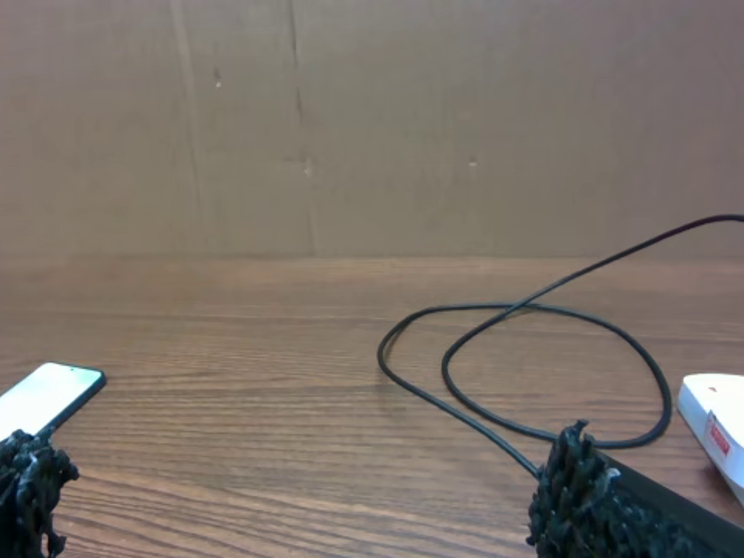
Operator: Starting at the phone at pixel (36, 405) in the picture, which horizontal direction leads toward the white adapter at pixel (738, 409), left or right?
Robot: Right
Operator: Which way would a fan aimed from the white adapter at pixel (738, 409) at the phone at pixel (36, 405) push the air, right or left as seen by the camera?
Robot: Left
